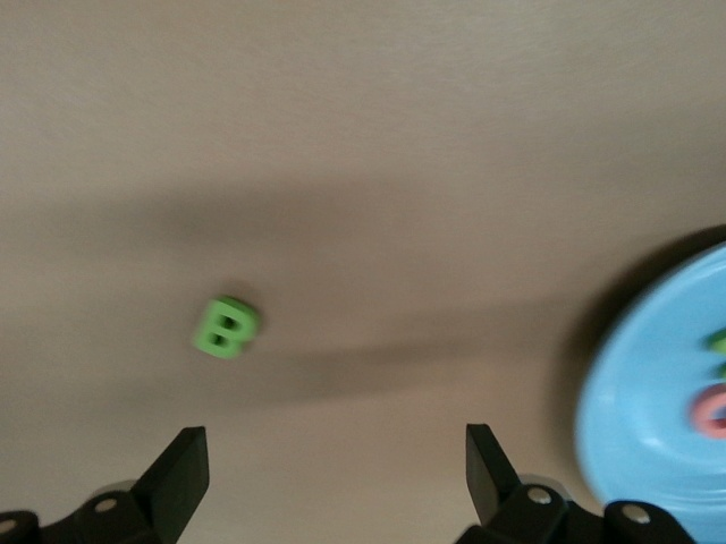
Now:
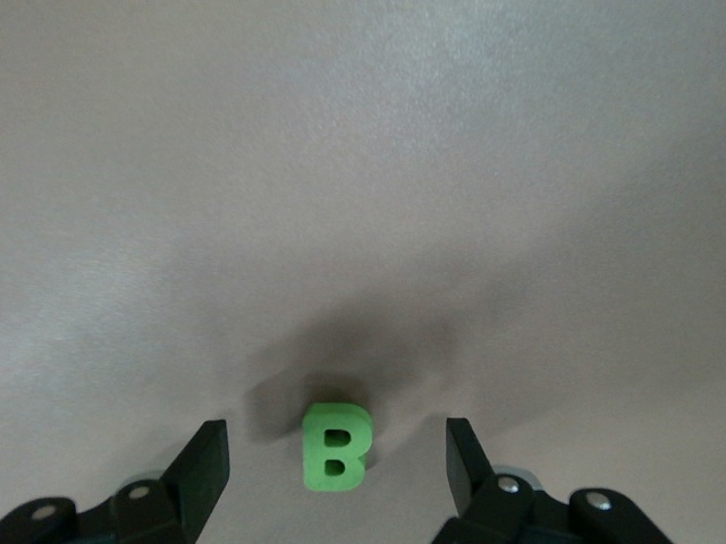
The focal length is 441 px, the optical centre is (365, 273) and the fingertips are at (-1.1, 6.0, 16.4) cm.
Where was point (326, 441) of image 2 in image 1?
[217, 321]
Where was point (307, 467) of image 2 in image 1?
[198, 332]
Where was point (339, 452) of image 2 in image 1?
[224, 331]
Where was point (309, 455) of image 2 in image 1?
[202, 324]
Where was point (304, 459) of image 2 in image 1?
[197, 326]
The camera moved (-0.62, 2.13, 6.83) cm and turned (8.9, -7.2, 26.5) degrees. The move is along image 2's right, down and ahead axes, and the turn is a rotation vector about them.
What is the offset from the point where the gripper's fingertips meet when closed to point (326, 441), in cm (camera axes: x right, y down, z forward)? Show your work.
Match in image 1: (217, 321)
Lens distortion: small
Corrected for the turn = (217, 321) rotated by (-8.9, 7.2, -26.5) degrees = (323, 437)
Disparity in y = 437 − 441 = -4 px, too small to triangulate
Depth by eye ≈ 15.9 cm
Right of the camera = (x − centre x) × depth ÷ focal length = (326 − 365) × 15.9 ÷ 441 = -1.4 cm
Down from the camera = (y − centre y) × depth ÷ focal length = (441 − 273) × 15.9 ÷ 441 = 6.1 cm
From the fingertips = (right, down, depth) − fingertips = (-1.4, 6.1, 15.9) − (-1.1, 6.0, 16.4) = (-0.3, 0.1, -0.5) cm
Between the fingers? yes
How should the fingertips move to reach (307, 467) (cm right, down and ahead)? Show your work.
Match in image 1: (198, 332)
Lens distortion: small, but the parallax is too slight for a reliable depth
Depth by eye ≈ 15.9 cm
Right of the camera = (x − centre x) × depth ÷ focal length = (307 − 365) × 15.9 ÷ 441 = -2.1 cm
Down from the camera = (y − centre y) × depth ÷ focal length = (467 − 273) × 15.9 ÷ 441 = 7.0 cm
From the fingertips = (right, down, depth) − fingertips = (-2.1, 7.0, 15.9) − (-1.1, 6.0, 16.4) = (-1.0, 1.0, -0.5) cm
Between the fingers? maybe
